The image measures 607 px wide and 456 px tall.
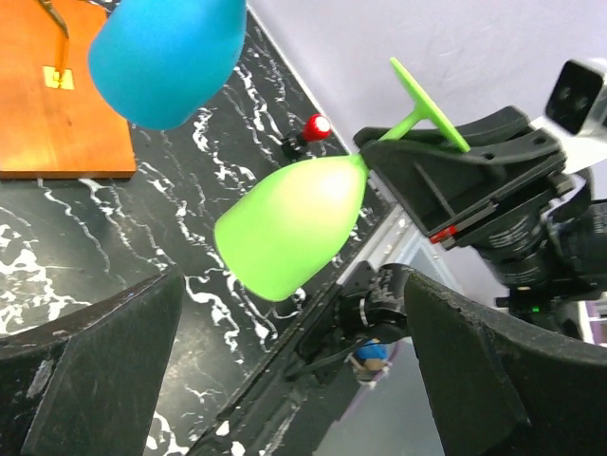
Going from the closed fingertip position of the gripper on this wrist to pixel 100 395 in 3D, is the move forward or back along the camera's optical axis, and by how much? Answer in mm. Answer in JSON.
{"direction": "back", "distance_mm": 62}

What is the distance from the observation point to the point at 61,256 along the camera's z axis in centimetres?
35.4

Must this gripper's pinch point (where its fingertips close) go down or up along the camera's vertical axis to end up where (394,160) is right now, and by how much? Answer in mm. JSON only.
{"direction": "up", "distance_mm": 65}

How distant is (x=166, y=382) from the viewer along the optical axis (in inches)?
14.85

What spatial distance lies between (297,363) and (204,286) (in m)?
0.156

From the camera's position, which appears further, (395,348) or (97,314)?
(395,348)

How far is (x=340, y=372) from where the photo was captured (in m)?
0.511

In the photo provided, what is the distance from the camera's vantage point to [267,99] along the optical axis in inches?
23.00

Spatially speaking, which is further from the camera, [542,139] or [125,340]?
[542,139]

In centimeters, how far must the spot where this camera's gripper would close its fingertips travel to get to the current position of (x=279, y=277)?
11.6

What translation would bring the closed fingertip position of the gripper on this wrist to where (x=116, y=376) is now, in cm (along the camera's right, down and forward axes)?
(-4.5, 1.9, -5.4)

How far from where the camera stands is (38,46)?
0.378m

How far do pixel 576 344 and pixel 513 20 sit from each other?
53.0cm

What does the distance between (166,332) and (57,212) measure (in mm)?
305

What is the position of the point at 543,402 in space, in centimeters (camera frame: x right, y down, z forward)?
(4.3, 3.0, 6.4)

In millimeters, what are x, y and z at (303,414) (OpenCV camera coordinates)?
(8, 228, 457)

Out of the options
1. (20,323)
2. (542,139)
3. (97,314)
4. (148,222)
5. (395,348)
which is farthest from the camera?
(395,348)

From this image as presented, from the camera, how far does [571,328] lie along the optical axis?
0.322 m

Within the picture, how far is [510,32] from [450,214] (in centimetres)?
37.0

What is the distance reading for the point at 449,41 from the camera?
0.518 meters

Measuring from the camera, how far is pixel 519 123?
252 mm

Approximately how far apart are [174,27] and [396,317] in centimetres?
35.5

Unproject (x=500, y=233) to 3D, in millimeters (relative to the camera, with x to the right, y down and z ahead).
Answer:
(149, 2, 270)

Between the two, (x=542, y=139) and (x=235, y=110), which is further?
(x=235, y=110)

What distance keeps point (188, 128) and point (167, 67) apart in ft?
0.872

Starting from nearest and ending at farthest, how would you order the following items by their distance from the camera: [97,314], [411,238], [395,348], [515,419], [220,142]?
[515,419], [97,314], [220,142], [395,348], [411,238]

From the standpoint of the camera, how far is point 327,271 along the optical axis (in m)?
0.554
